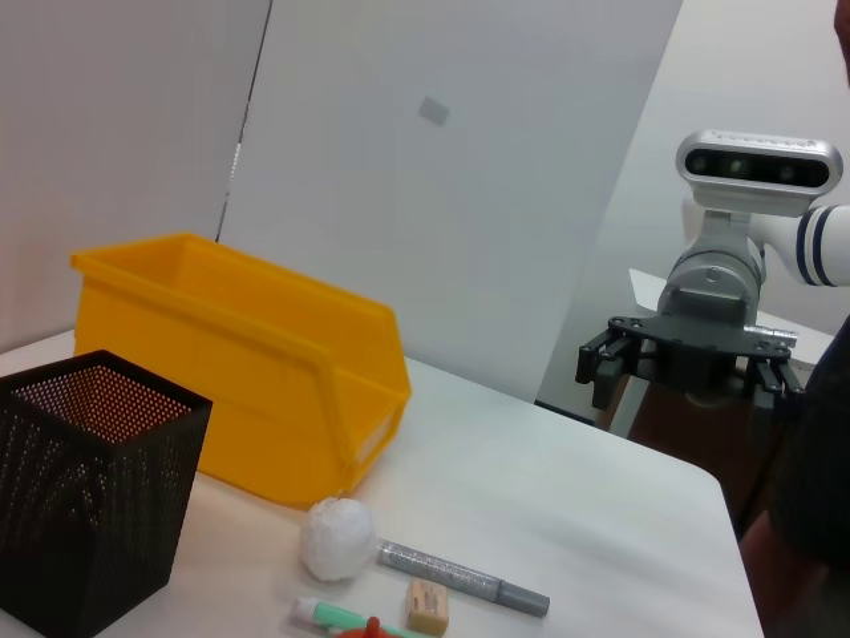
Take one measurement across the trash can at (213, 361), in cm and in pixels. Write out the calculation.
Real size ≈ 24.3 cm
Endpoints: (77, 311), (397, 428)
Size in pixels = √((397 − 77)² + (428 − 311)²) = 341 px
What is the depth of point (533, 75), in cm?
83.6
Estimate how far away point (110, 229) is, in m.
0.732
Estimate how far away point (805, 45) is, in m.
2.441
